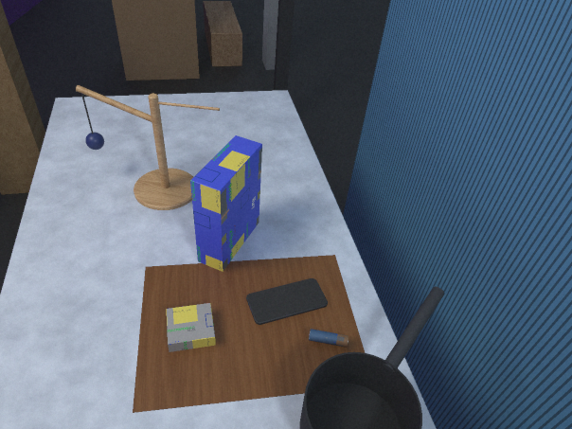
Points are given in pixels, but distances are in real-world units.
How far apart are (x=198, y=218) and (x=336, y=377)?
0.38 metres

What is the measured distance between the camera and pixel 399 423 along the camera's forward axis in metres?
0.71

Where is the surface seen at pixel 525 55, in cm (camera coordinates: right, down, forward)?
(45.9, -30.5, 87.9)

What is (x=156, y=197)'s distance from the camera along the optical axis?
3.462ft

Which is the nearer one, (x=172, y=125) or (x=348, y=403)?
(x=348, y=403)

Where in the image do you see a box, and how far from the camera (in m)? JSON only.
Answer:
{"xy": [226, 201], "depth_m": 0.820}

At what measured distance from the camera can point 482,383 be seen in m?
1.09

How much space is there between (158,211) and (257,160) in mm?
295

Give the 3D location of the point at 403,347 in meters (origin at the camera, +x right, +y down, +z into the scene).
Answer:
(0.186, 0.209, 0.706)

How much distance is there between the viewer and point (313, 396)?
0.74 m

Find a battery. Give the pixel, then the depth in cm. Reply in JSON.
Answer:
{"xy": [329, 338], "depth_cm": 80.2}

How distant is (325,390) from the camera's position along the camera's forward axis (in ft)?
2.44

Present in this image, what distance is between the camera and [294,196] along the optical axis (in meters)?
1.12

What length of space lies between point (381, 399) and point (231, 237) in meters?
0.41

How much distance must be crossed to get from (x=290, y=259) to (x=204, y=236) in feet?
0.64

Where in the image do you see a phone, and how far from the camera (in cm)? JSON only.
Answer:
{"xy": [286, 301], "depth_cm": 86.8}

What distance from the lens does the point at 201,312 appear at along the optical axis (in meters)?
0.81

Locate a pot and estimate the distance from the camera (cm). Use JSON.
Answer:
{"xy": [364, 411], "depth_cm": 72.3}

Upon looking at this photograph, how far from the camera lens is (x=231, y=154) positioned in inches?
33.72
